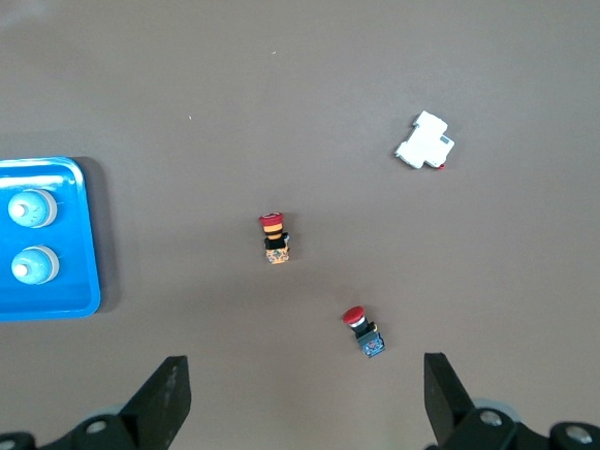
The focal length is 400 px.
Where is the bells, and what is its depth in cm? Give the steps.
Pixel: (31, 209)
Endpoints: (32, 189), (32, 227)
Apparent size = 227 - 189 = 38 px
True size ≈ 6.0 cm
Depth = focal length × true size / apparent size = 400 × 6.0 / 38 = 63.2 cm
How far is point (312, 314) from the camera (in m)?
0.67
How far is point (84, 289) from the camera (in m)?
0.68
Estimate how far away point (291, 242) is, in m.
0.66
